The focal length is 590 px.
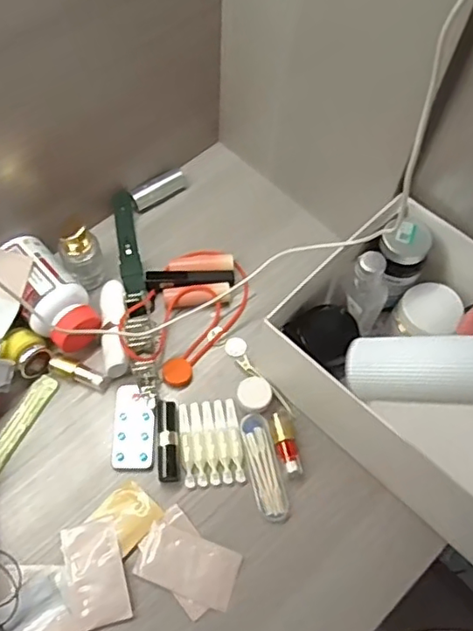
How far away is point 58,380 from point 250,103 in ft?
1.219

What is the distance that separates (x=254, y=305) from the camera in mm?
651

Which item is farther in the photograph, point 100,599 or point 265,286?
point 265,286

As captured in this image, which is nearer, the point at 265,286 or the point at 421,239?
the point at 421,239

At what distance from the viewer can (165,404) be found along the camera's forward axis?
57.6 centimetres

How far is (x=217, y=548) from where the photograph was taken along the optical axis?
20.87 inches

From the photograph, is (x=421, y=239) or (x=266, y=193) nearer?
(x=421, y=239)

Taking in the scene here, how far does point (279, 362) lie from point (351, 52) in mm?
301

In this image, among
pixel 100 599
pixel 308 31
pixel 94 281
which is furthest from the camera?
pixel 94 281

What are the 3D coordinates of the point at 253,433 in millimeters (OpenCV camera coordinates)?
(16, 116, 581)

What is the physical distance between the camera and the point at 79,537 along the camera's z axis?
0.527 m

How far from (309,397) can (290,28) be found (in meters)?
0.357

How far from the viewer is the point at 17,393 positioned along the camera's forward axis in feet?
1.929

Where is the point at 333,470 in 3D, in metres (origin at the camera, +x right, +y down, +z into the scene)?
(0.092, 0.148, 0.570)

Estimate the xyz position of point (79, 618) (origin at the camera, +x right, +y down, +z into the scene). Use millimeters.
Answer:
(-134, 259, 497)

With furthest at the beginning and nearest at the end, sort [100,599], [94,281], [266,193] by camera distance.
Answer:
[266,193] → [94,281] → [100,599]

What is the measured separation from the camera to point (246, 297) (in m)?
0.661

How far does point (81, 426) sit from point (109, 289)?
14.5cm

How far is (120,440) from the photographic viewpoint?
1.866 feet

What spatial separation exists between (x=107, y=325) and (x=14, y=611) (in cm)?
26.7

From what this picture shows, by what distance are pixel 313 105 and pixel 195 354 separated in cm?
28.5

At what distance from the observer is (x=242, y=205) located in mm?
730

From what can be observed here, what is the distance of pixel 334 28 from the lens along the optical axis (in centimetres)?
53.0
